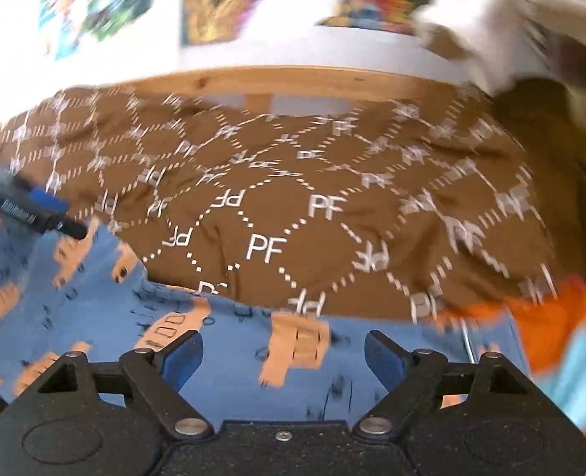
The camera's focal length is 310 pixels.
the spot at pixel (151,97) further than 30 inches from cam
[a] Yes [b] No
[b] No
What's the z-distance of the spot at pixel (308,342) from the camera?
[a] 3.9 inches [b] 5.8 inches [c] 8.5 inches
[c] 8.5 inches
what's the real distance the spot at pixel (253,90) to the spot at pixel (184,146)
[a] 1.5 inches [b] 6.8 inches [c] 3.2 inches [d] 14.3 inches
[b] 6.8 inches
